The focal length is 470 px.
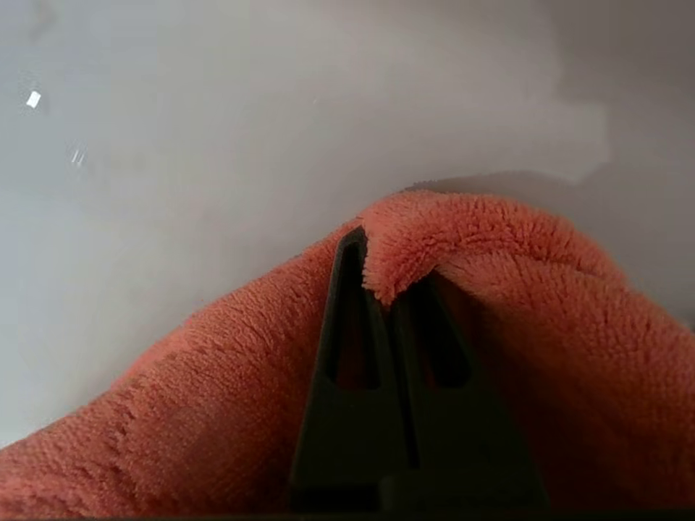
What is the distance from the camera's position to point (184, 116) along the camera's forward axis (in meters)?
0.135

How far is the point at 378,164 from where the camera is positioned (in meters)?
0.125

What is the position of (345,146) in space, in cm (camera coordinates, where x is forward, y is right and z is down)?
(12.6, -0.1, -3.1)

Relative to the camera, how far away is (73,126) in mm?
142

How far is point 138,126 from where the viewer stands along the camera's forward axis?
13.8 centimetres

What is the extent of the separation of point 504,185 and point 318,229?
51 millimetres

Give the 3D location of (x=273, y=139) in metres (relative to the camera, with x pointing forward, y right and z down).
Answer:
(0.130, -0.021, -0.034)

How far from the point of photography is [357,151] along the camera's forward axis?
0.126 meters

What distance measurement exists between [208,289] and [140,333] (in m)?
0.029

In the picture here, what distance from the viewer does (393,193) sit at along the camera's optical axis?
0.410ft

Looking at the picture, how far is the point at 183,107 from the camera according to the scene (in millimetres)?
135

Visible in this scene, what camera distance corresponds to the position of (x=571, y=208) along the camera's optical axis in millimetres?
119

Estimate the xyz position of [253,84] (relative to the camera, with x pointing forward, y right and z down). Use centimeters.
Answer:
(13.0, -2.6, -4.9)

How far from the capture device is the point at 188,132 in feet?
0.444
